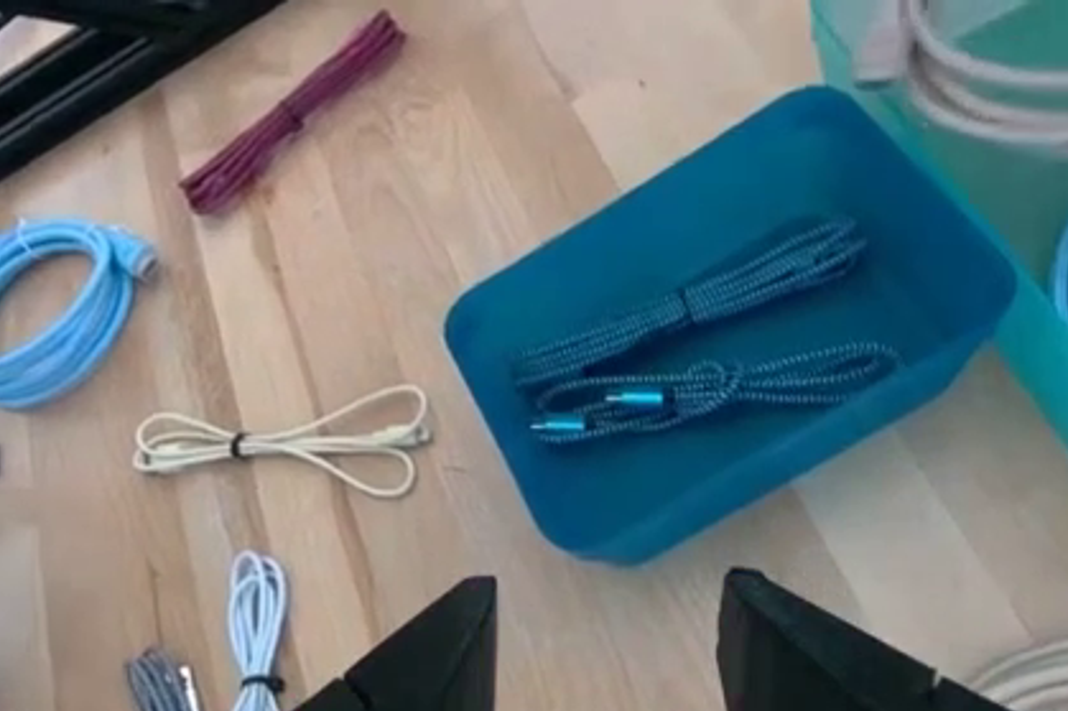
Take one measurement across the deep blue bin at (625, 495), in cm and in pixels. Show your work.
Actual size ≈ 20.1 cm
Edges: (508, 463), (941, 195)
Apparent size = √((941 - 508)² + (463 - 195)²) = 509 px
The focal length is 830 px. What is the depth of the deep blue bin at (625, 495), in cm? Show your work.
Depth = focal length × actual size / apparent size = 830 × 20.1 / 509 = 32.8 cm
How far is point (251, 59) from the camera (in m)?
0.553
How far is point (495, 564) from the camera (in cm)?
37.0
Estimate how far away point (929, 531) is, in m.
0.317
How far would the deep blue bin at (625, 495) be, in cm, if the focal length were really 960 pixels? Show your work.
Depth = focal length × actual size / apparent size = 960 × 20.1 / 509 = 37.9 cm
